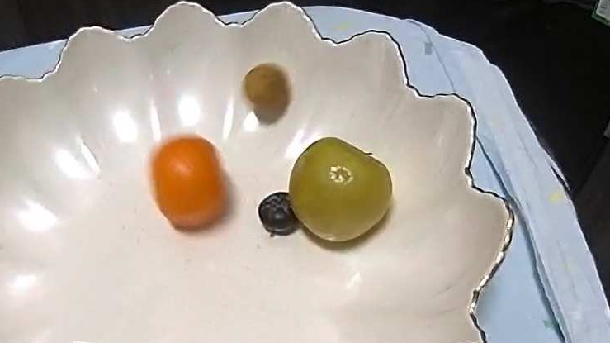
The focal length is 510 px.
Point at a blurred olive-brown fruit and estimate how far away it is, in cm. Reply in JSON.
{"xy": [265, 88], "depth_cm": 28.1}
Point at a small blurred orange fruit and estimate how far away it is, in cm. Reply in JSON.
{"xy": [186, 180], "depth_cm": 23.9}
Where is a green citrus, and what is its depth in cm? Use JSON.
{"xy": [338, 187], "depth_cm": 22.2}
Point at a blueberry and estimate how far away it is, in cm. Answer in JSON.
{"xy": [278, 211], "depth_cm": 25.1}
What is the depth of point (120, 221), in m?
0.27
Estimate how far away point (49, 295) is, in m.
0.25
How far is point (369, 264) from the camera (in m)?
0.24
